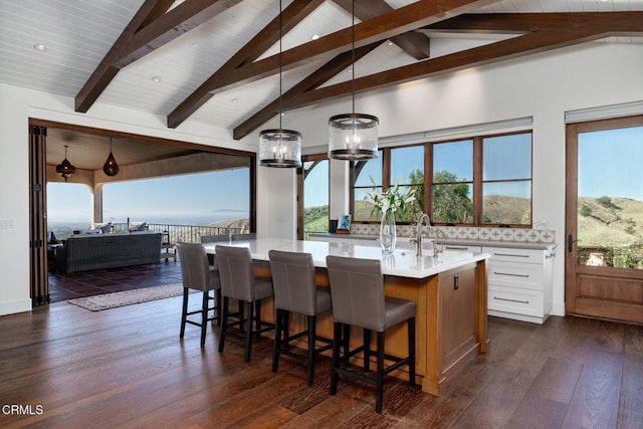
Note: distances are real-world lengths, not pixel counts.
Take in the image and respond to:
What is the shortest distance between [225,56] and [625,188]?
5.19 meters

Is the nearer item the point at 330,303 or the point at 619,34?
the point at 330,303

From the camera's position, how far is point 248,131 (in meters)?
7.36

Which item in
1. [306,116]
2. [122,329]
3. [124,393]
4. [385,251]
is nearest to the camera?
[124,393]

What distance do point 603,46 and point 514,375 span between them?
3.81 m

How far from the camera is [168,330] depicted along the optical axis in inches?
164

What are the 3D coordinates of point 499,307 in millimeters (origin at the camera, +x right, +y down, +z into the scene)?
(2154, 1128, 4656)

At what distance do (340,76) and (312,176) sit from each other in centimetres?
198

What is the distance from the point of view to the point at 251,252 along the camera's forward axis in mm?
3551

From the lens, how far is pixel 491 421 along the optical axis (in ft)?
7.66

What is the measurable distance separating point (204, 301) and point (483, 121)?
13.8 feet

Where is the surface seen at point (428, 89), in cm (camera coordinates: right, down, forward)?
(159, -185, 574)

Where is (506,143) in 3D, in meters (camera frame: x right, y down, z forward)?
(2.51, -0.96, 5.21)

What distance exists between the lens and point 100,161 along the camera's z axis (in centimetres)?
1173

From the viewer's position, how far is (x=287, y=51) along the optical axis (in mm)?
4656

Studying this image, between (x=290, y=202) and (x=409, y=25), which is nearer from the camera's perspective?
(x=409, y=25)

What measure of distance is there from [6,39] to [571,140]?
6518mm

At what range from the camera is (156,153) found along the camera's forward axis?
1053 cm

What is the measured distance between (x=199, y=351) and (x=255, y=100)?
15.0 ft

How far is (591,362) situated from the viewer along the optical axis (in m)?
3.22

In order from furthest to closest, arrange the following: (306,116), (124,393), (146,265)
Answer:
1. (146,265)
2. (306,116)
3. (124,393)

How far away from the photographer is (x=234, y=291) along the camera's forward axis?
134 inches

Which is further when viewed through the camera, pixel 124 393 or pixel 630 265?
pixel 630 265
